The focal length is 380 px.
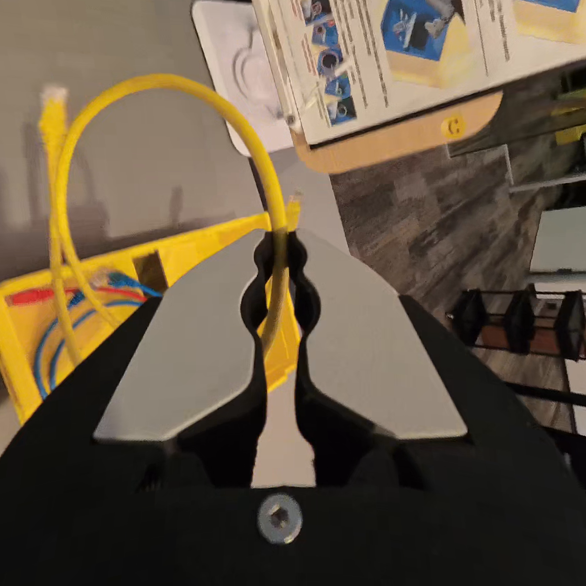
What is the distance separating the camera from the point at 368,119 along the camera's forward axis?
420mm

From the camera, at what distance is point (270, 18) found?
0.402 metres

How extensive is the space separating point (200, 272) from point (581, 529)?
3.55 inches

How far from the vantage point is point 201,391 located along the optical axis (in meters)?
0.074

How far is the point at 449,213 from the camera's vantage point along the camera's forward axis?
2.677 meters

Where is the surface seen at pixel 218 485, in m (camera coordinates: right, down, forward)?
(-0.084, 0.210, 0.443)

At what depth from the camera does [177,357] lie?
3.16 inches

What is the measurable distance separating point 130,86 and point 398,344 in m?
0.165

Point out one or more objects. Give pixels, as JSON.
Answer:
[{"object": "yellow ethernet cord", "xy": [177, 84]}]

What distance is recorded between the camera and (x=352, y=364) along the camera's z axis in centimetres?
8.0

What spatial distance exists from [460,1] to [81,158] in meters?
0.429

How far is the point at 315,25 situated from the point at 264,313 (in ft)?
1.389

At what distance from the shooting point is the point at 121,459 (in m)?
0.064

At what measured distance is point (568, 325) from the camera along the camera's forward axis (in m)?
2.095

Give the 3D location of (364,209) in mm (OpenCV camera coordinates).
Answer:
(379, -457, 1972)
